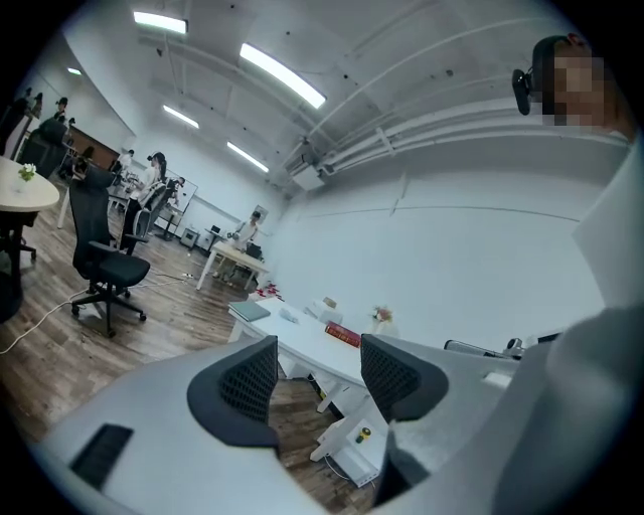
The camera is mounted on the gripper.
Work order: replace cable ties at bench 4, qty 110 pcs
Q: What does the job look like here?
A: The open gripper is facing a white desk with items on it, but the exact task isn't clear.
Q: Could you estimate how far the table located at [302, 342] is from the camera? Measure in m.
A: 0.74 meters.
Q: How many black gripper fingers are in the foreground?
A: Two
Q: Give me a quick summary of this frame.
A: A wide fisheye view of a bright office or lab with a wood-look floor, white desks, black office chairs and several people, with a gripper in the foreground.
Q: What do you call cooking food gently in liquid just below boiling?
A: Simmering
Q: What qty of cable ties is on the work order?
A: 110 pcs
